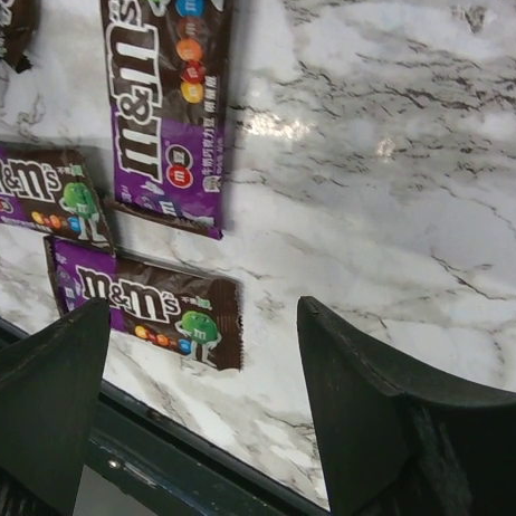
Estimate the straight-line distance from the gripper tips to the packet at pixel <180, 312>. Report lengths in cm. 9.3 centimeters.
